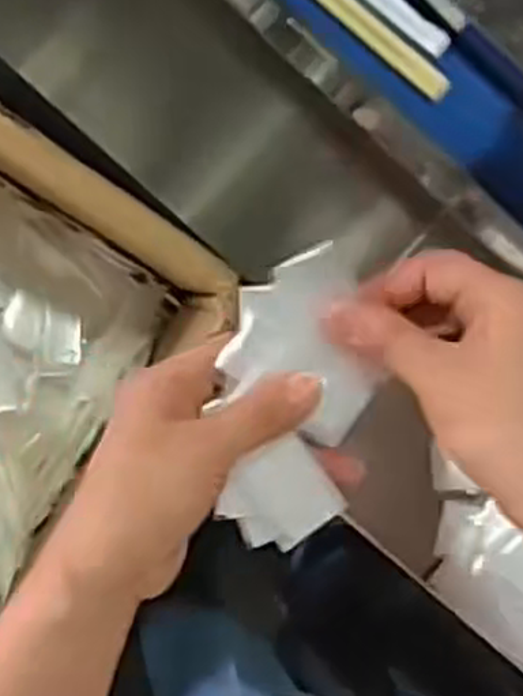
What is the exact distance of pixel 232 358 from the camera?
0.398 m

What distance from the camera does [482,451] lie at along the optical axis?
377mm

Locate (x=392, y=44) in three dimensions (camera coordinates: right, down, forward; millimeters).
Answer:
(68, -160, 534)

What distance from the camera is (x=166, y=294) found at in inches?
25.17

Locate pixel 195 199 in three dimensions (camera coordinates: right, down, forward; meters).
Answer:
(-0.055, -0.120, 0.788)

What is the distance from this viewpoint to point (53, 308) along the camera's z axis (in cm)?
63.8

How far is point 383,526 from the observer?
720 millimetres

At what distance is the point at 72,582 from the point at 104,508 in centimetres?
3.0

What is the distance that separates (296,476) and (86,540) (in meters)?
0.112

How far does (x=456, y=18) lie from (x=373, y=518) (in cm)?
35.3

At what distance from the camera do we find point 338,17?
534mm

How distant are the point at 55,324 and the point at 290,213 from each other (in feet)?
0.863

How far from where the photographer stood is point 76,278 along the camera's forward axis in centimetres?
64.1

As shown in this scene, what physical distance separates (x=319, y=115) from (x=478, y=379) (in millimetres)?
203

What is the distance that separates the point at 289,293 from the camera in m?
0.402

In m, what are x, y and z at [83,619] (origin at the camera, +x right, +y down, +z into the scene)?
(-0.066, 0.101, 0.352)

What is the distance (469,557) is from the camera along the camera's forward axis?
1.840 feet
